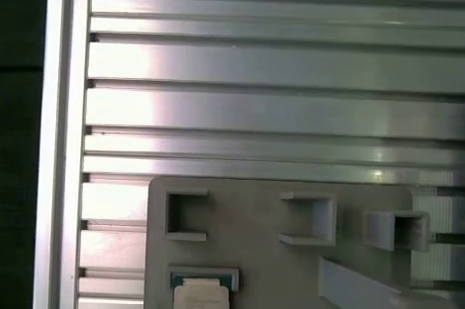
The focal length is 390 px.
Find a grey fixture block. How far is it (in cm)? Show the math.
Pixel: (390, 230)
Edges: (363, 231), (428, 231)
Apparent size = 428 - 363 = 65 px
Physical size: about 4.8 cm
Depth = focal length * physical size / apparent size = 390 * 4.8 / 65 = 28.8 cm
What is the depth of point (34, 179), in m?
1.171
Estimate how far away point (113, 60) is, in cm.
33.2
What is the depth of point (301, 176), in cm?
33.0
